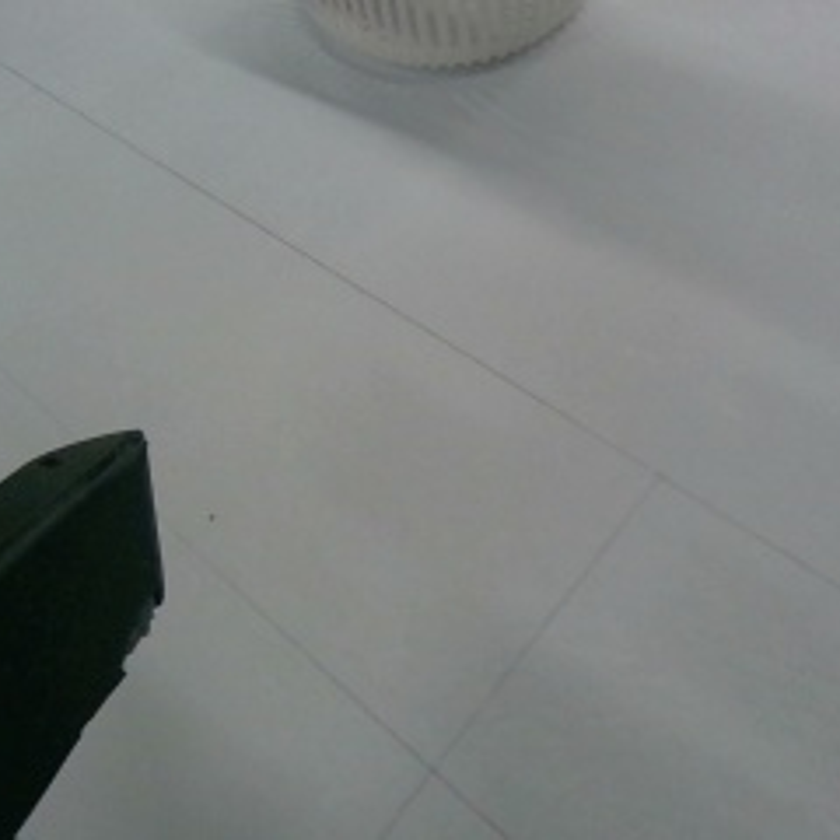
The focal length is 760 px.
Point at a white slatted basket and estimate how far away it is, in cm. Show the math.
Pixel: (432, 43)
Opposite edges: (330, 35), (544, 35)
Apparent size = 544 − 330 = 214 px
Real size ≈ 8.1 cm
Distance = focal length × real size ÷ apparent size = 760 × 8.1 ÷ 214 = 28.8 cm
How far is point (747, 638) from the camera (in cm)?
17.9
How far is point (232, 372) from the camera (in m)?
0.235
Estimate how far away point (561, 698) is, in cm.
17.8
